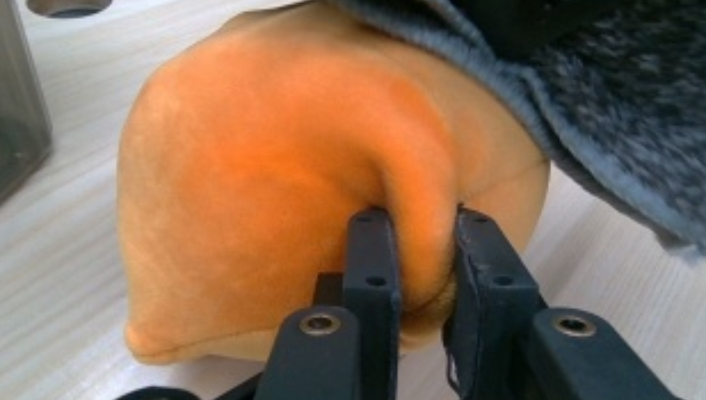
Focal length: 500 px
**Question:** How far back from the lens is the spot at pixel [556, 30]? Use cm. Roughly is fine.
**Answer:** 11 centimetres

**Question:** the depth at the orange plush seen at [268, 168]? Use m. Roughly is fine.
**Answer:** 0.10 metres

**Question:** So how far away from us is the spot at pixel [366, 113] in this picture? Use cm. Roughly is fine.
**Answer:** 9 centimetres

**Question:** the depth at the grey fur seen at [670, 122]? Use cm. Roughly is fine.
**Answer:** 11 centimetres

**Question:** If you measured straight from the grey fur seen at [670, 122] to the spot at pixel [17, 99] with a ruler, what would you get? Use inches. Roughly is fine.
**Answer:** 9 inches

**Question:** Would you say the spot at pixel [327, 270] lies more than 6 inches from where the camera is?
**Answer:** no

